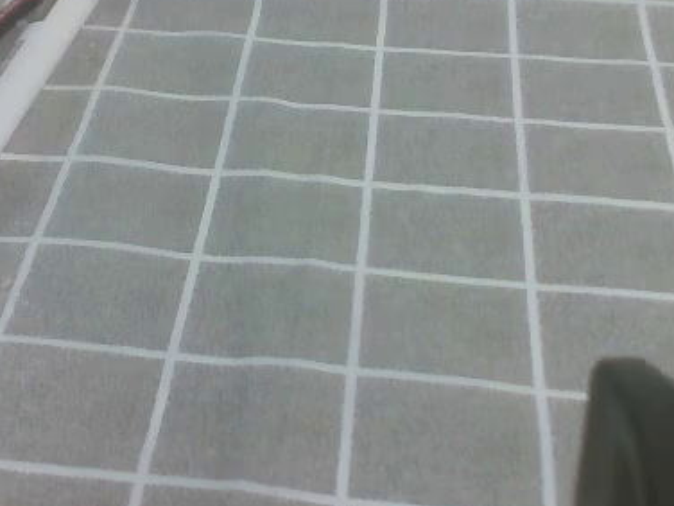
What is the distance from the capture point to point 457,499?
25.1 centimetres

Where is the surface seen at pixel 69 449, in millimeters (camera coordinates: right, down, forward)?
(-64, 47, 257)

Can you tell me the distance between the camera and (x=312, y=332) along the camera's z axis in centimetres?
28.7

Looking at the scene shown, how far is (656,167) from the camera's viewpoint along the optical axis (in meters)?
0.342

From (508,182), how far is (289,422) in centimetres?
11.4

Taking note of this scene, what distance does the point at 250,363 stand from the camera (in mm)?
279

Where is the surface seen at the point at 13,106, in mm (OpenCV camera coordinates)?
(-108, -49, 354)

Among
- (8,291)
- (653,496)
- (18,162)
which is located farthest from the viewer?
(18,162)

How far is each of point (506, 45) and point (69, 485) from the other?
22.6 centimetres

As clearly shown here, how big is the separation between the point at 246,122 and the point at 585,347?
13.3 centimetres

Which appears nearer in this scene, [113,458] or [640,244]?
[113,458]

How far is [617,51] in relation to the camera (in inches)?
15.34

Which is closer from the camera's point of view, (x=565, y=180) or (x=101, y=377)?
(x=101, y=377)

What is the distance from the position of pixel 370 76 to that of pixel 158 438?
16.5cm

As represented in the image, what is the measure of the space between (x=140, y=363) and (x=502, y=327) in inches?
3.77

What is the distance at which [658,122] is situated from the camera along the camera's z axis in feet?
1.178

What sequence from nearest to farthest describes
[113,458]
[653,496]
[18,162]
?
[653,496] < [113,458] < [18,162]

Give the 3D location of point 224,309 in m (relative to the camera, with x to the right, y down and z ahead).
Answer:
(-0.030, 0.015, 0.293)

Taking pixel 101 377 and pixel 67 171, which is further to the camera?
pixel 67 171

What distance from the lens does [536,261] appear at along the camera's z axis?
0.310 metres

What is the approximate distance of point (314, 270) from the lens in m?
0.305

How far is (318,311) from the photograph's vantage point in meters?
0.293

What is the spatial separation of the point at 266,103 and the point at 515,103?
83mm
